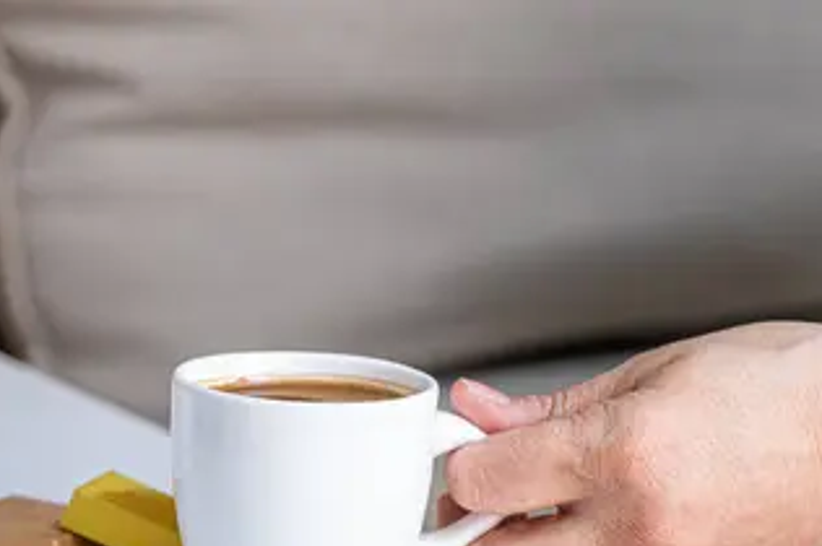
Query: i need the depth for the white coffee cup located at x=308, y=490
Answer in cm. Just the number.
Result: 113.1
Query: Determine the distance from the white coffee cup located at x=308, y=490 to the brown chocolate piece located at x=16, y=539. Answer in cm. Just the number.
Result: 12.5
